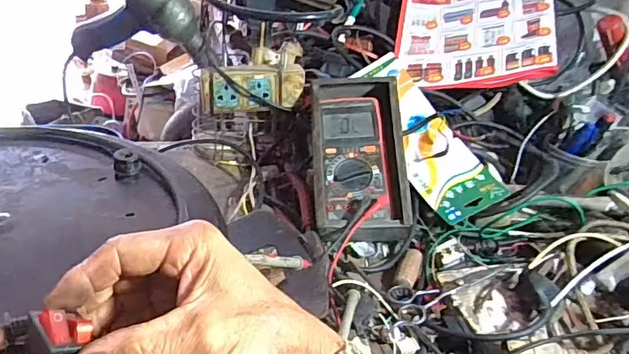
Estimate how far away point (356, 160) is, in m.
0.584
